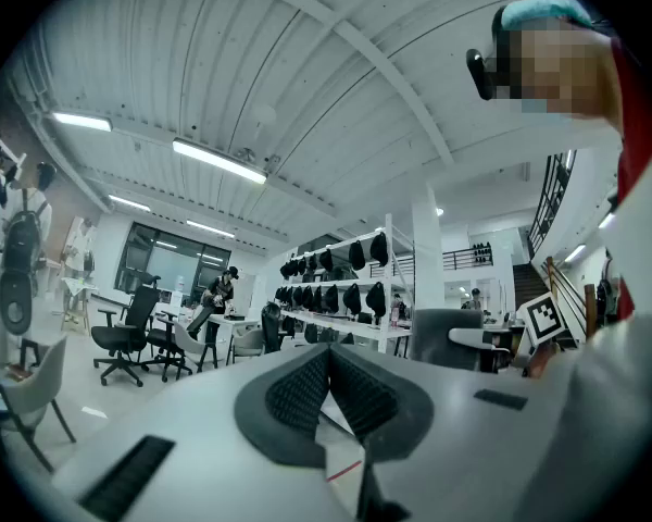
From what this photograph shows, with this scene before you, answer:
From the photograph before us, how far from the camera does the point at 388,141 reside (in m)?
1.530

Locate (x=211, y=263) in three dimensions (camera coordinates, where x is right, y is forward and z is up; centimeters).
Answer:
(-377.0, 475.7, -7.6)

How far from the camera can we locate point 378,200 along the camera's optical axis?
2343 millimetres

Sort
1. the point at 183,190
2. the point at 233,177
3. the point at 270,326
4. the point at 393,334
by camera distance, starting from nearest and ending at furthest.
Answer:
the point at 393,334 < the point at 270,326 < the point at 233,177 < the point at 183,190

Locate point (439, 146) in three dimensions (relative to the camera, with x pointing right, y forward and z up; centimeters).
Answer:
(111.6, 123.8, 113.5)

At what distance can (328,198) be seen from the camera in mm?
2697

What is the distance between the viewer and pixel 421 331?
26.2 centimetres

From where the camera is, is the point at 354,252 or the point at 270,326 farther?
the point at 270,326

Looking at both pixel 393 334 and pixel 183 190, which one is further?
pixel 183 190

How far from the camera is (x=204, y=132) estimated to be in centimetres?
144.0

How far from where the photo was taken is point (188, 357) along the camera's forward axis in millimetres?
1244

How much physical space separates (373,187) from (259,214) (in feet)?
8.195

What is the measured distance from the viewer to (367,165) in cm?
192.0

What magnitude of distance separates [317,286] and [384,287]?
2.886 ft

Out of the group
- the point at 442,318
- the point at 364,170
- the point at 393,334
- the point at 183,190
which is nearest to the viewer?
the point at 442,318

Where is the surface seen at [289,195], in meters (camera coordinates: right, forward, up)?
(-0.546, 2.349, 0.994)

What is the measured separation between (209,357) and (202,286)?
13.956ft

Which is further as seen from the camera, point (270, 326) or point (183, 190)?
point (183, 190)

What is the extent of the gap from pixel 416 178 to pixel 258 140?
1.982 meters

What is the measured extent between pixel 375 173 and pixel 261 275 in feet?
14.820

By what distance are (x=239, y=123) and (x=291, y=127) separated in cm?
60.6

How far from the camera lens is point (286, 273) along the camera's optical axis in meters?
2.568

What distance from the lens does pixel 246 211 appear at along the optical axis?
3354 mm
